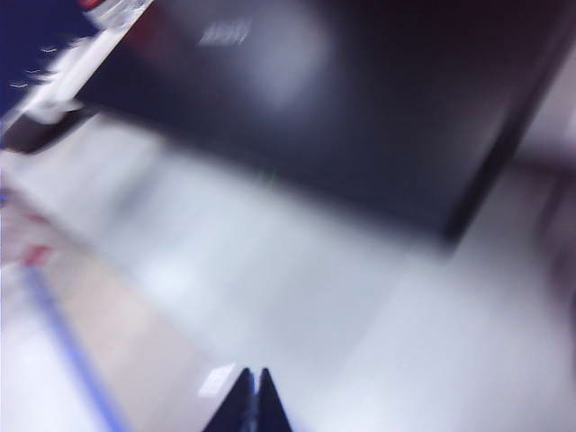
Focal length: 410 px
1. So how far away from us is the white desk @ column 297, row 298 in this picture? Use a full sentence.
The camera is separated from the white desk @ column 297, row 298 by 221 millimetres.
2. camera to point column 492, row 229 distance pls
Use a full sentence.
From the lens, point column 492, row 229 is about 186 millimetres away.
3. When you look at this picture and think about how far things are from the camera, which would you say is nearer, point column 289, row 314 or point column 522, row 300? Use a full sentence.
Comparing point column 289, row 314 and point column 522, row 300, the smaller distance from the camera belongs to point column 522, row 300.
